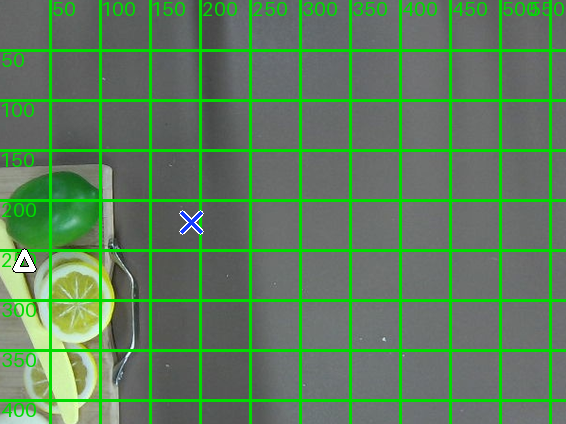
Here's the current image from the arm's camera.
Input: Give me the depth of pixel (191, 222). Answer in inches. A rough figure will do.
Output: That's 14 inches.
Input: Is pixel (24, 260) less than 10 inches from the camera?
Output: No.
